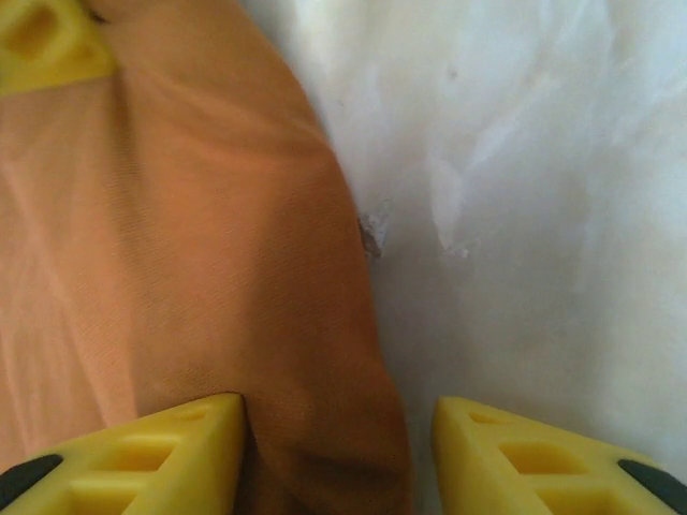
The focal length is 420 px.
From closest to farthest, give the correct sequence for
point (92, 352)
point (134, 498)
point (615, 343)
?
point (134, 498)
point (615, 343)
point (92, 352)

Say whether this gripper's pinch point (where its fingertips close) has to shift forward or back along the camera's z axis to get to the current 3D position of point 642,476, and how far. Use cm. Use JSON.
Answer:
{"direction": "back", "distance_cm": 3.4}

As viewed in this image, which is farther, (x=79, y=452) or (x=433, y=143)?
(x=433, y=143)

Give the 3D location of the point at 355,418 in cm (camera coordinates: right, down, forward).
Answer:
(0.4, 3.4, 9.1)

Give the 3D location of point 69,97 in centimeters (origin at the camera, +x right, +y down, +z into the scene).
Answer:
(-7.3, -4.5, 11.4)

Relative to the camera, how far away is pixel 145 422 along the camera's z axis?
0.076 metres

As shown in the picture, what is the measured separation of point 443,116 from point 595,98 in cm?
2.9

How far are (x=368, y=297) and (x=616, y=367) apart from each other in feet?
0.171

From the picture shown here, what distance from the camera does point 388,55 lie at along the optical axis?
99 millimetres

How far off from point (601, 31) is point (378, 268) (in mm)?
66

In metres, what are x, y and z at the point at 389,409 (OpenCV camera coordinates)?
(0.012, 0.033, 0.095)

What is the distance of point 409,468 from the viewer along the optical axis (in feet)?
0.317

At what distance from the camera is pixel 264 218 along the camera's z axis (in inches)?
3.71

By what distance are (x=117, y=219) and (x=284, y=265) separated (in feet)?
0.157

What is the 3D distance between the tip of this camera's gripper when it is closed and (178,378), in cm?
3.9

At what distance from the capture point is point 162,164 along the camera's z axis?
0.341 feet

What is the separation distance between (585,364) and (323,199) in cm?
6.5

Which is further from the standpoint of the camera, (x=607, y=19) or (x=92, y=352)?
(x=92, y=352)

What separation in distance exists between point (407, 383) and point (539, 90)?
0.072m

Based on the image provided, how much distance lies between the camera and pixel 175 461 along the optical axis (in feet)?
0.207

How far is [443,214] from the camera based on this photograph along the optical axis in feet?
0.317

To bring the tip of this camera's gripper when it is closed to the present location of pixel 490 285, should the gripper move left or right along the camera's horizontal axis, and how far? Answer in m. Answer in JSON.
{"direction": "right", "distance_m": 0.033}

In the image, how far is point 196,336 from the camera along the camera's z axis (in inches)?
3.85

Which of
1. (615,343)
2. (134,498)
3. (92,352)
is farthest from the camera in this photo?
(92,352)

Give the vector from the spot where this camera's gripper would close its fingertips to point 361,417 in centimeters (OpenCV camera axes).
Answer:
(0.5, 0.0, -0.2)

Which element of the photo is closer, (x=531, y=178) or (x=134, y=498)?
(x=134, y=498)

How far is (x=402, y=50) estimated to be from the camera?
0.319 feet
